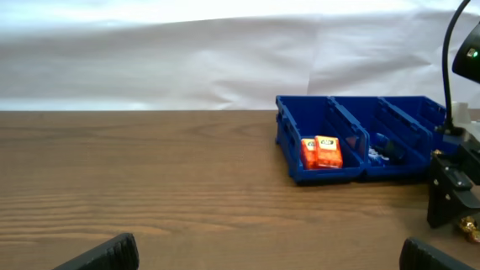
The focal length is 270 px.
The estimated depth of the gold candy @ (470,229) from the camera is 0.323 m.
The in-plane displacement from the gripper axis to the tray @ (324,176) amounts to 0.068 m right and 0.127 m down.
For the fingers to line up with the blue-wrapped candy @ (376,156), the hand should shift 0.161 m right.
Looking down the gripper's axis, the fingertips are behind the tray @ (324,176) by 0.261 m.
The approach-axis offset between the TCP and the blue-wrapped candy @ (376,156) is 0.330 m.
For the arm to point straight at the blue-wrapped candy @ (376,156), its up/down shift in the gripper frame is 0.128 m down.
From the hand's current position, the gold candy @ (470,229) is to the right.
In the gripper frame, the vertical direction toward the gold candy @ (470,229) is down.
